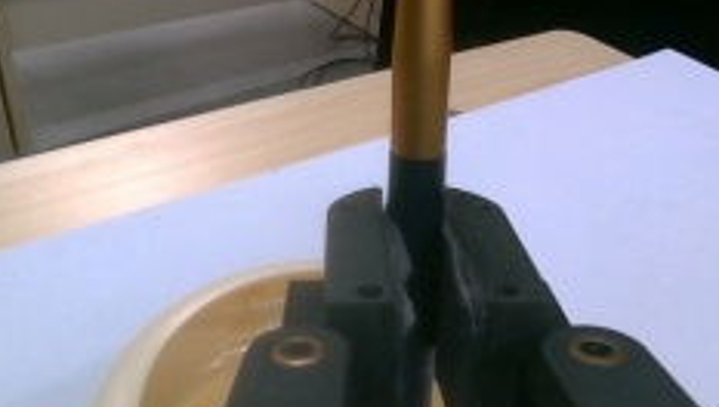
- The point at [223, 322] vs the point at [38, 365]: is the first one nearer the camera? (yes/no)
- yes
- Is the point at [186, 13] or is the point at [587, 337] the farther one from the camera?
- the point at [186, 13]
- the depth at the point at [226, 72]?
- 182.3 centimeters
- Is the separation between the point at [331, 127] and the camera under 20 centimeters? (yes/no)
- no
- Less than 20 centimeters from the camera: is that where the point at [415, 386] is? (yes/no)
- yes
